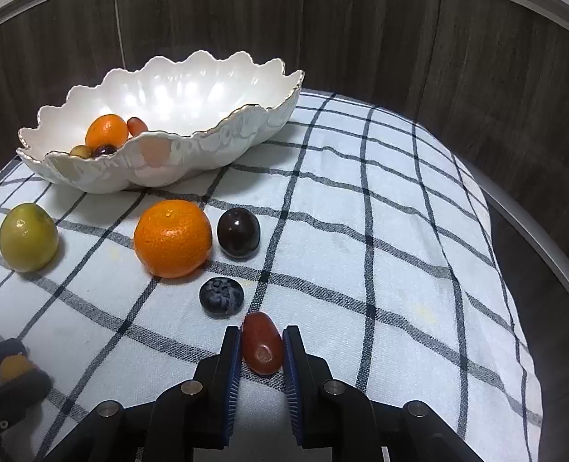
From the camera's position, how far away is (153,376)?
10.5cm

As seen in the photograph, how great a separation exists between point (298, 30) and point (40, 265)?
29.54 inches

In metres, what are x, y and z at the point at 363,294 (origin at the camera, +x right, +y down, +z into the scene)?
(0.043, 0.033, 0.145)

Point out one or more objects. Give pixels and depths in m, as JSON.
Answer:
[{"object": "blueberry", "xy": [221, 294], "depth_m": 0.128}, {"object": "small red oblong fruit", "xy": [262, 344], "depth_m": 0.109}, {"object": "dark plum", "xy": [238, 233], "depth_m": 0.151}]

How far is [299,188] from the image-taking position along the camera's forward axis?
21.2cm

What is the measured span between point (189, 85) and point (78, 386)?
35.4 centimetres

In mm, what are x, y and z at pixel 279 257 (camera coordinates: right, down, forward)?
(-3, 16, 162)

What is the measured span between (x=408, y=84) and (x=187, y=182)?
452 mm

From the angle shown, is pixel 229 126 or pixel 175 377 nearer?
pixel 175 377

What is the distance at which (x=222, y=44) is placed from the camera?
1.751 ft

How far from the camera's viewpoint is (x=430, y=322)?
0.131m

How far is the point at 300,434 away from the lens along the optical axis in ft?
0.210

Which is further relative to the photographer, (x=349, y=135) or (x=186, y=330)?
(x=349, y=135)

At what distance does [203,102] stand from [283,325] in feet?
0.980

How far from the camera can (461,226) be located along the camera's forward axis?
190 millimetres

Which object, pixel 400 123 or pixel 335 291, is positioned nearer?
pixel 335 291

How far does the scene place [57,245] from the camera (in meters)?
0.146

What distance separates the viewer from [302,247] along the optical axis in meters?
0.168
